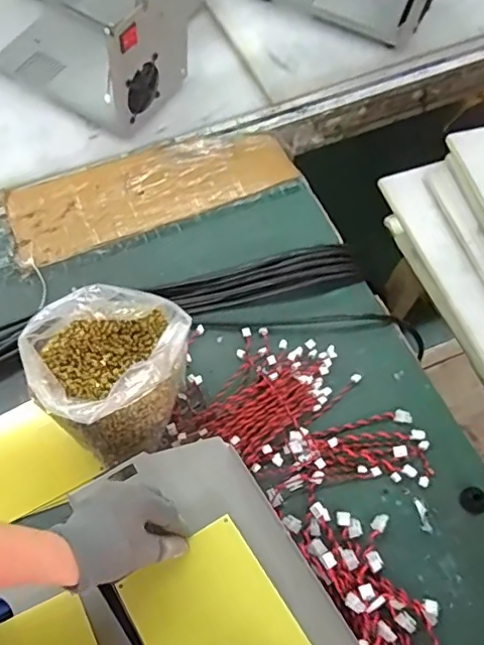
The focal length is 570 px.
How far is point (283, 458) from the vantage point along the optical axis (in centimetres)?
65.8

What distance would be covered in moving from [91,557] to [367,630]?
0.303 metres

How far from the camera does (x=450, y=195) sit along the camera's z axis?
0.744m

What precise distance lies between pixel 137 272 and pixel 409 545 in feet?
1.585

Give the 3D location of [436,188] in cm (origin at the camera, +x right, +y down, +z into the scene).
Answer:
(23.5, -15.9, 75.3)

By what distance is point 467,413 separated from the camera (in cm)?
135.2

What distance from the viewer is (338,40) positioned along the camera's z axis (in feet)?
3.260

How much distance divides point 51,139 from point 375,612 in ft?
2.489

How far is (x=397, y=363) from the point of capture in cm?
72.9

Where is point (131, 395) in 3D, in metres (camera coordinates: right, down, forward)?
(-0.114, 0.077, 0.565)

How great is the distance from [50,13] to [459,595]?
103.8cm

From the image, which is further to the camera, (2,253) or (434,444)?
(2,253)

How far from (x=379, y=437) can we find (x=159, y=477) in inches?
10.77

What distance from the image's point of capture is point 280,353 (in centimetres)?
71.6

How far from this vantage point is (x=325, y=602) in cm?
53.0

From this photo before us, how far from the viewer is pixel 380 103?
968 mm

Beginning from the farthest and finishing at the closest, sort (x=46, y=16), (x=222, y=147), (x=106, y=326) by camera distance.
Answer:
(x=46, y=16), (x=222, y=147), (x=106, y=326)

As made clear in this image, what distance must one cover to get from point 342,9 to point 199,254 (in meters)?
0.509

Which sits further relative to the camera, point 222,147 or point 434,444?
point 222,147

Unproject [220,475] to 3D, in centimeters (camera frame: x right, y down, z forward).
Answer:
(-2.4, 15.9, 56.8)

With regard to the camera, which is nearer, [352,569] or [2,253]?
[352,569]

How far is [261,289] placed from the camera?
2.485 feet

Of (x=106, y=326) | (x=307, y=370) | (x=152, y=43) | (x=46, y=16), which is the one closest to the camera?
(x=106, y=326)
